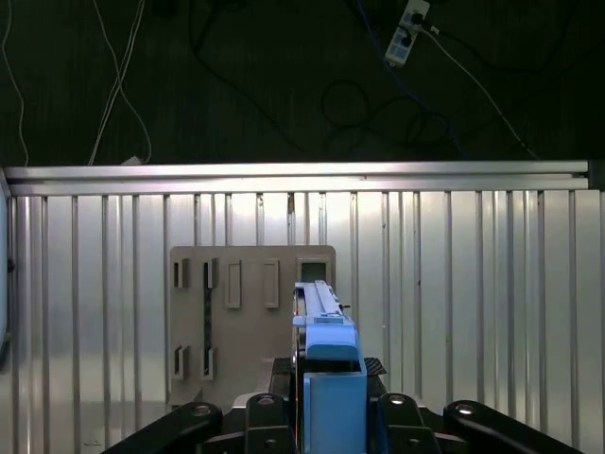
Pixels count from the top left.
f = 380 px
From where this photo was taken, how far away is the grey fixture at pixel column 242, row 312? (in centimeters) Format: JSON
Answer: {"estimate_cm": 46.8}
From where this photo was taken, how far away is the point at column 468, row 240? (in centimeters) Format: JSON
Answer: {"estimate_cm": 47.5}
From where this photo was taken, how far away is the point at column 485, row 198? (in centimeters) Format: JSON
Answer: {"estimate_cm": 47.4}
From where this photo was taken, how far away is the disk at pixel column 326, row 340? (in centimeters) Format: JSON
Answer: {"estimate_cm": 12.8}
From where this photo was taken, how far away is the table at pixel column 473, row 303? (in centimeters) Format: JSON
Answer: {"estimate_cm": 47.3}
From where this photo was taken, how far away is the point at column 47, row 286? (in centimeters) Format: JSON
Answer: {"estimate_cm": 47.9}
